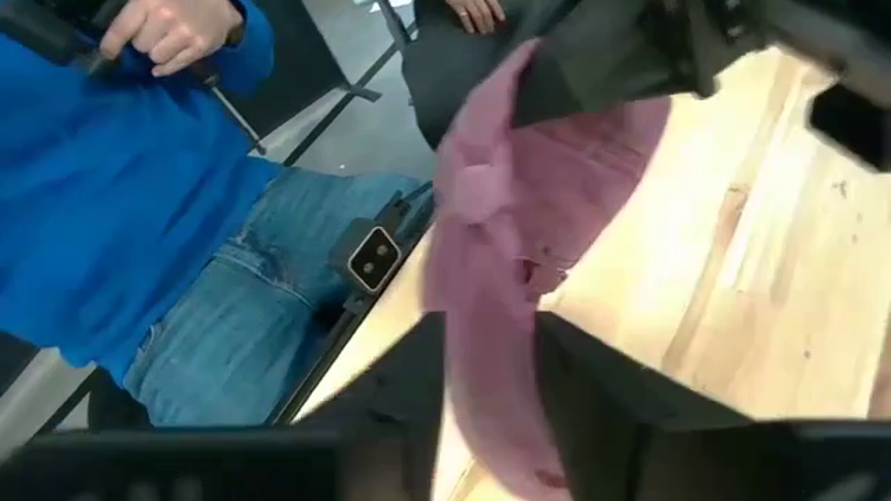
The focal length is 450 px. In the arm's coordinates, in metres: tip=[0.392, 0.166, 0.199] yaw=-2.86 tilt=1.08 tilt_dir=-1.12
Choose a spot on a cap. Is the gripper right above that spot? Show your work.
Cap: pixel (529, 181)
Going straight down, the gripper lands: below the picture
Gap right in the picture ≈ 0.012 m
Gap up in the picture ≈ 0.082 m
Picture right, in the arm's axes = (cos(yaw), sin(yaw)) = (cos(-2.86), sin(-2.86)) = (-0.961, -0.278)
Picture up, in the arm's axes = (-sin(yaw), cos(yaw)) = (0.278, -0.961)
Move = gap right · picture right + gap up · picture up = 0.012 · (-0.961, -0.278) + 0.082 · (0.278, -0.961) = (0.011, -0.082) m
Goal = tip + move = (0.392, 0.166) + (0.011, -0.082) = (0.403, 0.084) m
Length of the move = √(0.011² + (-0.082)²) = 0.083 m
Lined up (within 0.02 m)? 0.083 ≥ 0.02, so no
